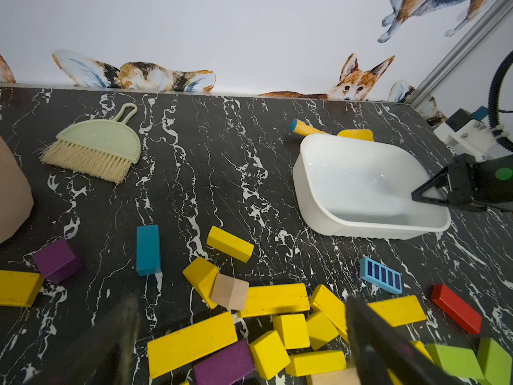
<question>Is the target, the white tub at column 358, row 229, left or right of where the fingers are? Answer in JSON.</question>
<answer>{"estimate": "right"}</answer>
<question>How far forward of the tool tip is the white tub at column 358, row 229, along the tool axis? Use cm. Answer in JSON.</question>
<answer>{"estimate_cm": 18.5}</answer>
